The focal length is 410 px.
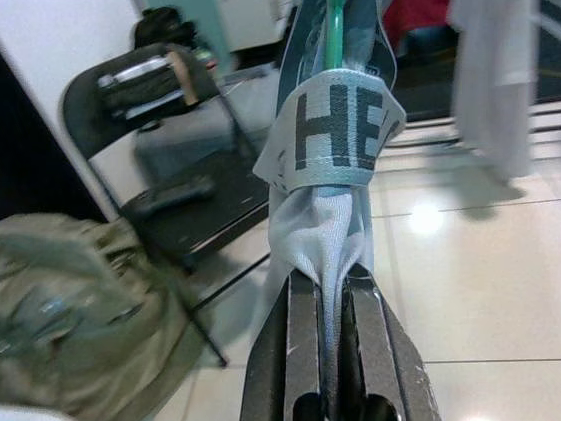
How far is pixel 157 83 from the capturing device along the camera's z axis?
1.05 meters

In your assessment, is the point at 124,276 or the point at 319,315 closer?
the point at 319,315

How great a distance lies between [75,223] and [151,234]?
0.21 m

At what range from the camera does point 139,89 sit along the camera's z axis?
102.7cm

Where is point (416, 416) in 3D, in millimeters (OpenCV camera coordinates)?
(21, 32, 62)

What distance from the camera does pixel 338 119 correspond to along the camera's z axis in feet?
0.35

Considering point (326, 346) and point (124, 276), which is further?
point (124, 276)

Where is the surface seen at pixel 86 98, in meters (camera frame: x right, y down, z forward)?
(-0.473, -0.273, 0.998)

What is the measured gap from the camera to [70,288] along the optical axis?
2.771 ft

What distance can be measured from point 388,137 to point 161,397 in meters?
1.05

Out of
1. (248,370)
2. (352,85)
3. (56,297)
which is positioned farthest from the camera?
(56,297)

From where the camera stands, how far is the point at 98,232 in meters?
0.98

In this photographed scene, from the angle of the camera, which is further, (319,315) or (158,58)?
(158,58)

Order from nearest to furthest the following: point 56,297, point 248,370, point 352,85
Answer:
1. point 248,370
2. point 352,85
3. point 56,297

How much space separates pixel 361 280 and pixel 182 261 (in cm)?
87.7

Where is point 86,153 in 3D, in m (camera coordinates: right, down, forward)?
(-0.475, -0.139, 1.002)

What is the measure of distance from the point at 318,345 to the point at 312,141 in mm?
56

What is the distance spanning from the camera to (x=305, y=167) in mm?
108

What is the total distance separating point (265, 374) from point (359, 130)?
6.7 centimetres

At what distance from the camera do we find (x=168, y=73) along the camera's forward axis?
1072 millimetres

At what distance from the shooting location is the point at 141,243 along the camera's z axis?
3.312 feet

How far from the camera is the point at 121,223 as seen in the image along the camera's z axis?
0.99 metres

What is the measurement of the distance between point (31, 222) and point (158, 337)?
15.90 inches
